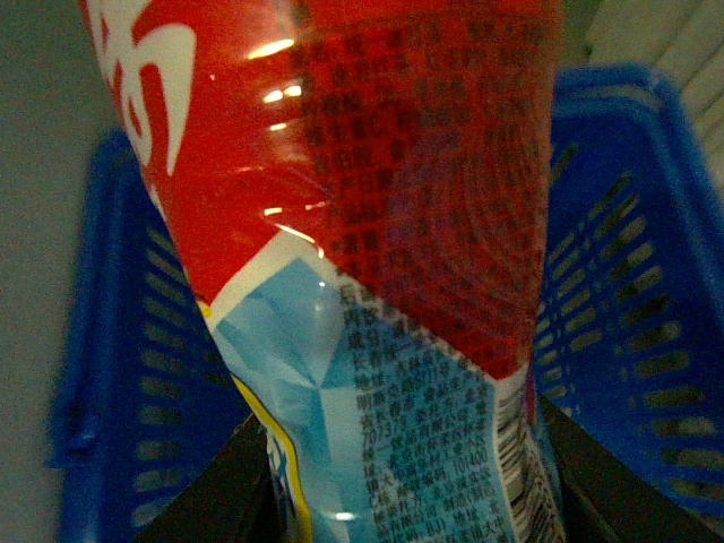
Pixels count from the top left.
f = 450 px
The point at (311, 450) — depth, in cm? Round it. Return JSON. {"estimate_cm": 6}
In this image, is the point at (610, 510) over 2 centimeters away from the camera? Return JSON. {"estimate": true}
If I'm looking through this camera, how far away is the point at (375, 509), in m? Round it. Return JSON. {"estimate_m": 0.06}
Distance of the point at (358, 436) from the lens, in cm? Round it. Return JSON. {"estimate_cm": 6}
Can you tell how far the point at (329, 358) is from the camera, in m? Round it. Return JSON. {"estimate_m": 0.06}
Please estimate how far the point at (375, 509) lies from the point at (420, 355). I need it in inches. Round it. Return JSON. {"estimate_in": 1}
